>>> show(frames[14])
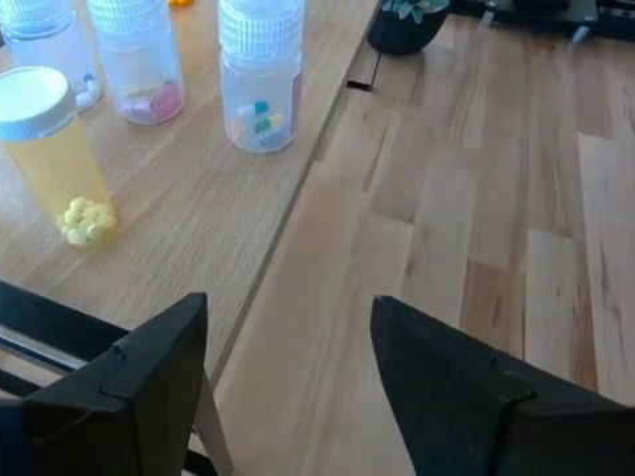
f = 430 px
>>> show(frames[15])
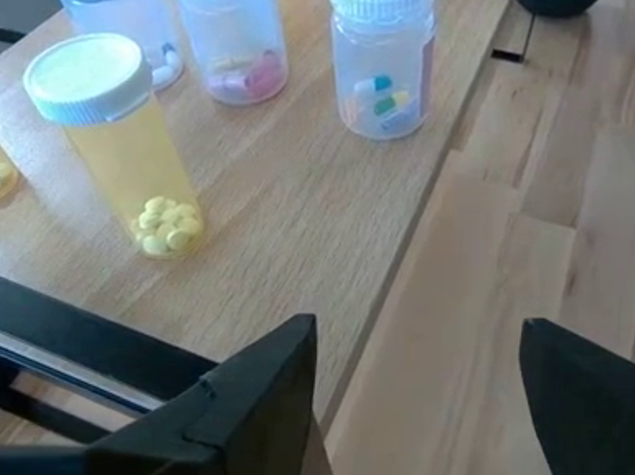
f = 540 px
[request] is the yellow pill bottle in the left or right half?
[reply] left
